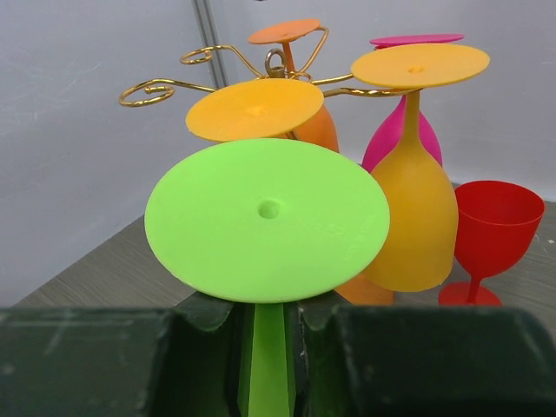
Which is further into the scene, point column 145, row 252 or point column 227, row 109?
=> Point column 145, row 252
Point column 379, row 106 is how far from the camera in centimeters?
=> Roughly 69.6 centimeters
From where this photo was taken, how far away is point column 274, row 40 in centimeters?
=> Roughly 32.8 centimeters
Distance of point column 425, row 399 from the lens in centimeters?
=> Roughly 2.9 centimeters
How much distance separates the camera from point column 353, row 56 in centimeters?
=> Roughly 67.4 centimeters
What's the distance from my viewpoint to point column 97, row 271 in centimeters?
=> Roughly 63.0 centimeters
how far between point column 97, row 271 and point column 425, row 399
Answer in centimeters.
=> Roughly 69.7 centimeters
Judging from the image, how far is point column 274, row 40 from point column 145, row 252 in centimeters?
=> Roughly 47.4 centimeters
